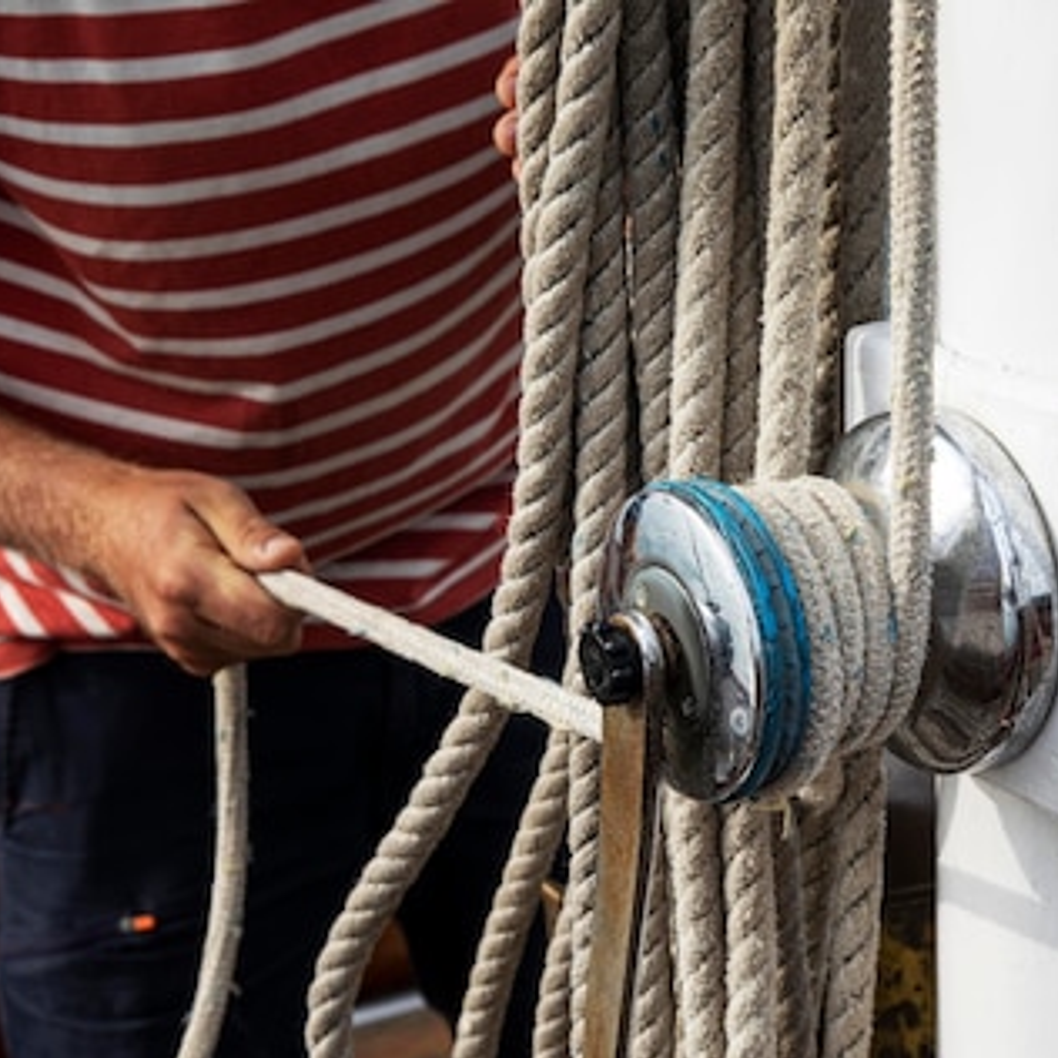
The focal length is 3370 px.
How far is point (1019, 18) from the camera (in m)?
1.184
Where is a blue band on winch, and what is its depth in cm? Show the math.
Location: (768, 617)
Edges: (718, 480), (795, 758)
Size in the image = √((795 - 718)² + (758 - 480)²) = 288 px
Physical size ≈ 10.1 cm
Depth = focal length · physical size / size in the image = 3370 · 10.1 / 288 = 118.2 cm
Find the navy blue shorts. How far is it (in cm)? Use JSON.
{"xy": [148, 925], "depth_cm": 209.7}
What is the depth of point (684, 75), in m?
1.330
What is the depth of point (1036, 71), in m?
1.184
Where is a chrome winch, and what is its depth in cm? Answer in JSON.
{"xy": [738, 741], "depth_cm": 119.0}
